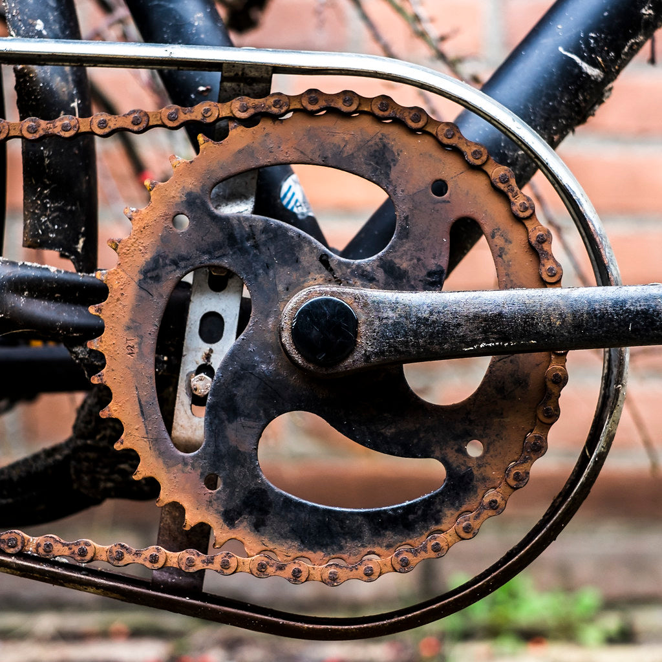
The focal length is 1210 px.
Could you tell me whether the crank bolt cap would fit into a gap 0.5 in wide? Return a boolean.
False

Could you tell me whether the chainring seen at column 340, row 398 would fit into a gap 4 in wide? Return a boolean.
False

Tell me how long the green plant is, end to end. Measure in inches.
Around 4 in.

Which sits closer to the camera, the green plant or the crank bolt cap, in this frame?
The crank bolt cap.

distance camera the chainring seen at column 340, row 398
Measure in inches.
Around 17 in.

